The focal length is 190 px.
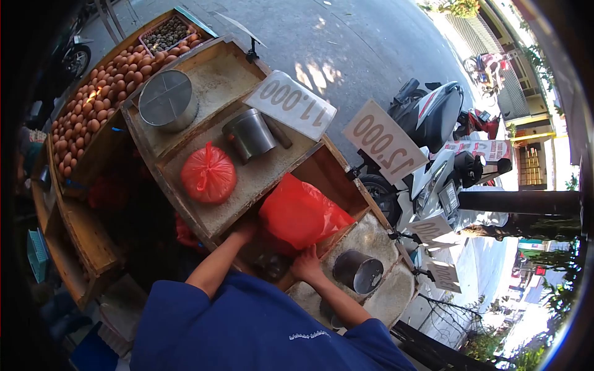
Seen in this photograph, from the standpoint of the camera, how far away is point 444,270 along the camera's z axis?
1.775 ft

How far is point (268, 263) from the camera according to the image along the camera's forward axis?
2.453ft

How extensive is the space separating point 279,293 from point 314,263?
0.587 ft

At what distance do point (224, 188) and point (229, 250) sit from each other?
182 millimetres

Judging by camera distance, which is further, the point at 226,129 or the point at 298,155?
the point at 298,155

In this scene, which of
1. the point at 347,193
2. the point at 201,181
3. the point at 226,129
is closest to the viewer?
the point at 201,181

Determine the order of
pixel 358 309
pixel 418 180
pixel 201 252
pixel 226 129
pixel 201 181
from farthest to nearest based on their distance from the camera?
pixel 418 180
pixel 201 252
pixel 226 129
pixel 201 181
pixel 358 309

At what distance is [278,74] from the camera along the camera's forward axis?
459mm

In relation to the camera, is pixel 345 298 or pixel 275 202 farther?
pixel 275 202

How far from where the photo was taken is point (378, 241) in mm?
699

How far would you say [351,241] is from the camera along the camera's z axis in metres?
0.668

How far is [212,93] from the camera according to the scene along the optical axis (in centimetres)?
59.7

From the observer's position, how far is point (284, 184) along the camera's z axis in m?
0.470

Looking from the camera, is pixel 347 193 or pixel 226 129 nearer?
pixel 226 129

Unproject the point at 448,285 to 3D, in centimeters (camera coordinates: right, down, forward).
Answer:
(60.8, 38.9, 55.4)

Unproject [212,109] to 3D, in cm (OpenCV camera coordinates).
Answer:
(-33.6, -30.7, 59.2)

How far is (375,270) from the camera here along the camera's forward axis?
58.1cm

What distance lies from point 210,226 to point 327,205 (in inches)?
14.22

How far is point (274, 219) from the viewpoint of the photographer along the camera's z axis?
576 millimetres

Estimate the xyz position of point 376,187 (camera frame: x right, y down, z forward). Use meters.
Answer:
(0.551, -0.036, 1.380)

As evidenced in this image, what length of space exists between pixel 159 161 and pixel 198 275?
0.378 meters

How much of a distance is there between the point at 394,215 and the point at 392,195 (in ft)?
0.520

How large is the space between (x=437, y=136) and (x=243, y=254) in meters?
1.496
